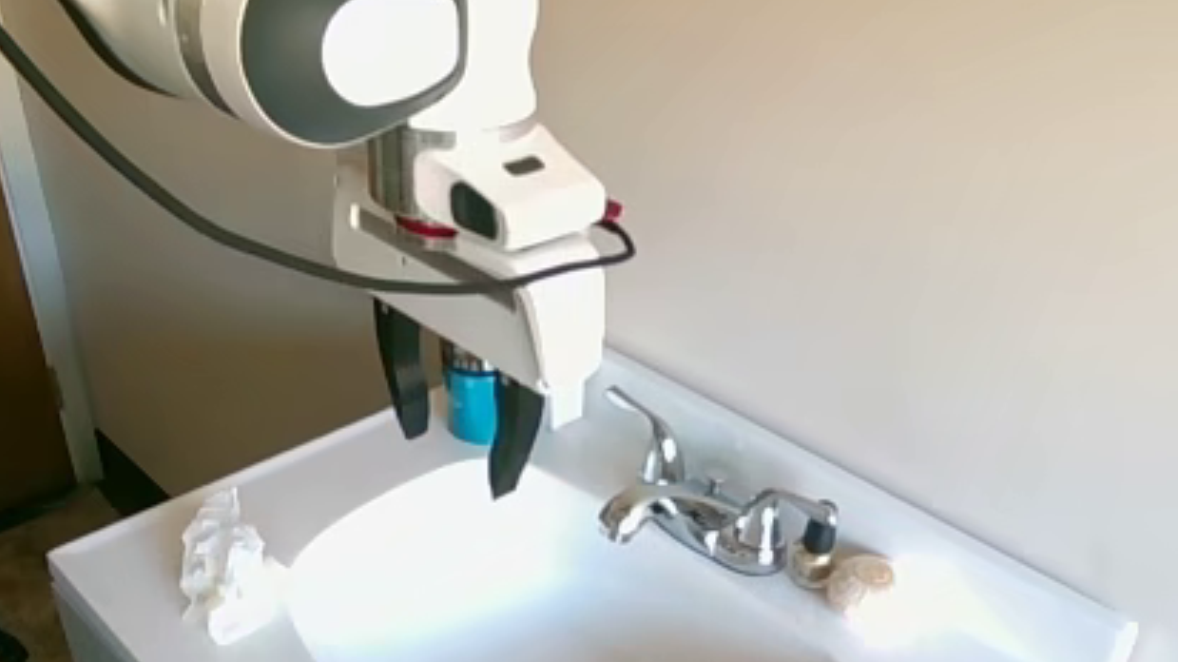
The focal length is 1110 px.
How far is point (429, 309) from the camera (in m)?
0.616
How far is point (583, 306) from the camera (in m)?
0.551
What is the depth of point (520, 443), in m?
0.632
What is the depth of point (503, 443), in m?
0.624
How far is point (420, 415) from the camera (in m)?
0.702
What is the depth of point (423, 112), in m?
0.487
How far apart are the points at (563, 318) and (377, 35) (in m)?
0.159
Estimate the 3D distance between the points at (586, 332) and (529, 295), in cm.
3.9
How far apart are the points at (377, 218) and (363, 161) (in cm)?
3.5
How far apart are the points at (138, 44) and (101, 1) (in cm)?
2.4
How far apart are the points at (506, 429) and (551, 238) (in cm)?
12.7
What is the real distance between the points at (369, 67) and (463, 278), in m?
0.152
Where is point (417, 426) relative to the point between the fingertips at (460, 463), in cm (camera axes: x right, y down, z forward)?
-2.9, -2.3, 1.7
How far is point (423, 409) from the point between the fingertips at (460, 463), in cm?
4.5
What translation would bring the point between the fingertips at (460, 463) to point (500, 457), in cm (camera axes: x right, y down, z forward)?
2.8, -0.3, -5.5
